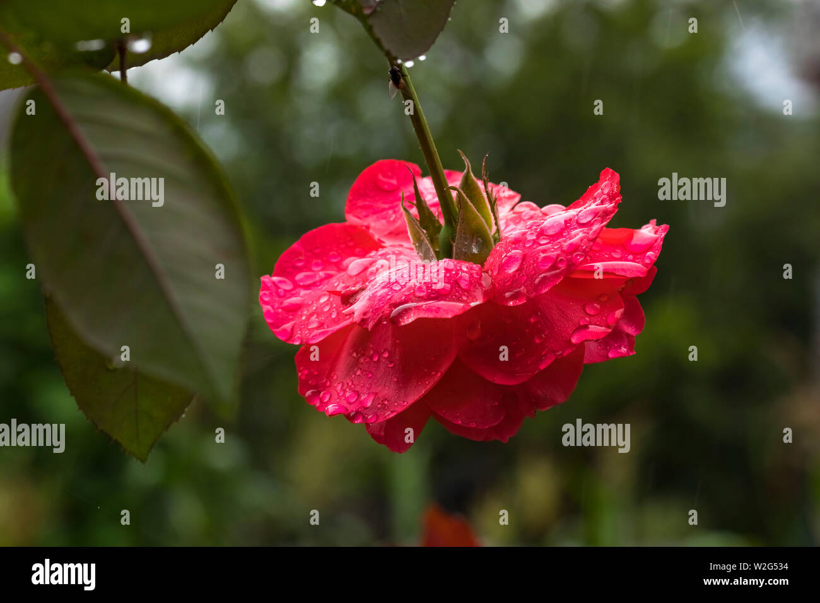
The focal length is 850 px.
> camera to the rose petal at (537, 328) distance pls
18.4 centimeters
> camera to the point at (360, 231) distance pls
22.0 centimeters
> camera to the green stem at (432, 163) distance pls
18.6 centimeters
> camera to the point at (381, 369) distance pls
18.8 centimeters
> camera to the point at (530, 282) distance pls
17.7 centimeters
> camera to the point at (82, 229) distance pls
11.8 centimeters
